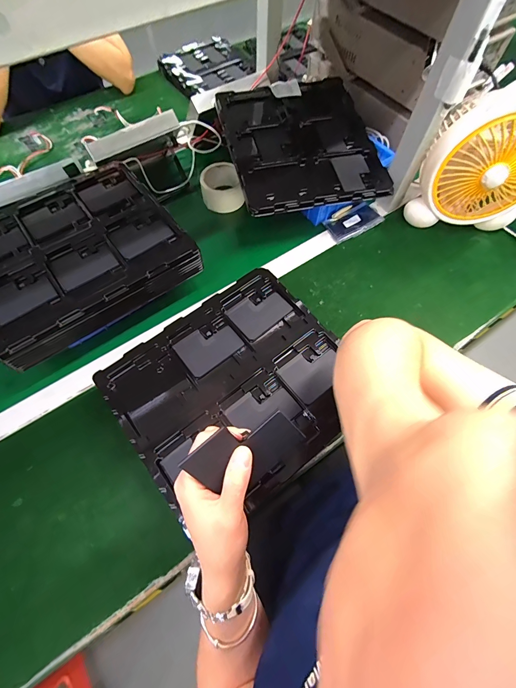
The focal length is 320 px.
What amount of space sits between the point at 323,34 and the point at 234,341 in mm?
758

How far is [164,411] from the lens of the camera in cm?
44.0

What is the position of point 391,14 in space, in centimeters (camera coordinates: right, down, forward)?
(25.2, -62.1, 59.8)

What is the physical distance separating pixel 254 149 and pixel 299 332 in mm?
391

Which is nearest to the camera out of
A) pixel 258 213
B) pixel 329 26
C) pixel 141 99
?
pixel 258 213

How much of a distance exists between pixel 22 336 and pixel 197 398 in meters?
0.248

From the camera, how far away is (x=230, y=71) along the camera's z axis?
0.902 metres

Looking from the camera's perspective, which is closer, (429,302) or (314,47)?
(429,302)

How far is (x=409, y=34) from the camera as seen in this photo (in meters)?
0.592

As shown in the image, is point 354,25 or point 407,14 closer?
point 407,14

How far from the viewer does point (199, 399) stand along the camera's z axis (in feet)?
1.458

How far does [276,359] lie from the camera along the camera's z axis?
0.466 metres

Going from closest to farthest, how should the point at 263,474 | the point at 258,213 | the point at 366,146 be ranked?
the point at 263,474, the point at 258,213, the point at 366,146

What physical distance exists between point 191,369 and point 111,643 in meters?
1.095

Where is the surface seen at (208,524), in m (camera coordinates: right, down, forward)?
(-0.040, 0.146, 0.256)

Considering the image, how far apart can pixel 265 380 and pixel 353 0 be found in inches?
30.93

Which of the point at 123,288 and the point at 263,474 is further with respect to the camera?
the point at 123,288

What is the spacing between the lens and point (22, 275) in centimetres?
47.9

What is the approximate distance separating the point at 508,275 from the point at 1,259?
909mm

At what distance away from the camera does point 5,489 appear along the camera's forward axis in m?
0.502

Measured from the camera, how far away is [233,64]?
91.9cm

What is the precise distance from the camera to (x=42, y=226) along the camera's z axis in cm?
52.9

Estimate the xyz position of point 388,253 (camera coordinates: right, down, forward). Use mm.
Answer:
(265, -185, 647)
